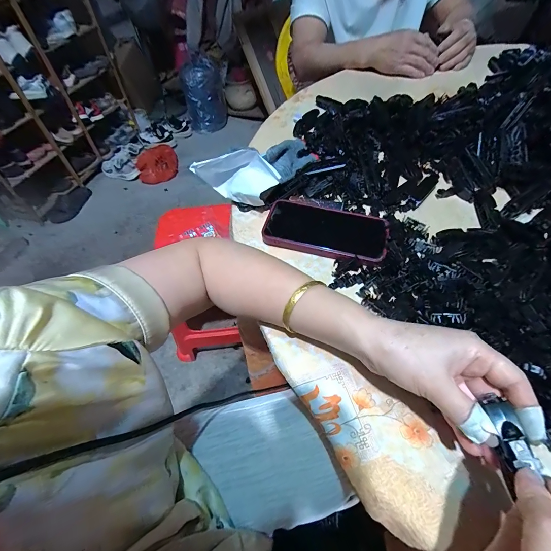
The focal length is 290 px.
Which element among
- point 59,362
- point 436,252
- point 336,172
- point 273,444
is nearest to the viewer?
point 59,362

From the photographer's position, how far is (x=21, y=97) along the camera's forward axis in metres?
1.495

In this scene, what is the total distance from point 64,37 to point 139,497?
8.370 ft

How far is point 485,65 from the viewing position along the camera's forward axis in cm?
69.4

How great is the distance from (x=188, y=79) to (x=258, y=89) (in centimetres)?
59.5

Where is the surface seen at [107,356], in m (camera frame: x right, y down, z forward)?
(-0.115, 0.056, 0.197)

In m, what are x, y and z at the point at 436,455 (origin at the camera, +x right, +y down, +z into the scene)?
(0.136, 0.152, 0.243)

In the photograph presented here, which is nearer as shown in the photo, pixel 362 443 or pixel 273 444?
pixel 362 443

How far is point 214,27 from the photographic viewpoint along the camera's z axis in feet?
7.353

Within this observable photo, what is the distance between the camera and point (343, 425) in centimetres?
25.8

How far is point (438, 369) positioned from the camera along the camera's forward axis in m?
0.203

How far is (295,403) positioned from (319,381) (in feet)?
0.216

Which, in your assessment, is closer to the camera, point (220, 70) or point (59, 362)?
point (59, 362)

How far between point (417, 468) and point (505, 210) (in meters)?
0.339

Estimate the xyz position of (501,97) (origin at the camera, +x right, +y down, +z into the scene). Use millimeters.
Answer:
(367, -289, 469)

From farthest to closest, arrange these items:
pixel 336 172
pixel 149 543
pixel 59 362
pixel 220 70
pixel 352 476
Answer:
pixel 220 70 → pixel 336 172 → pixel 352 476 → pixel 149 543 → pixel 59 362

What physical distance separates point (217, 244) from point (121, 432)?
0.621 ft

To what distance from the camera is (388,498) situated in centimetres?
22.9

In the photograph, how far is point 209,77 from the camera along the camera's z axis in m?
2.180

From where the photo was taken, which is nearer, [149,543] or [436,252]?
[149,543]

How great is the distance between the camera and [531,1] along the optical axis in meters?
1.587

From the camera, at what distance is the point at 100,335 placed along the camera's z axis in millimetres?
194

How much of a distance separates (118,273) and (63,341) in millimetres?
75
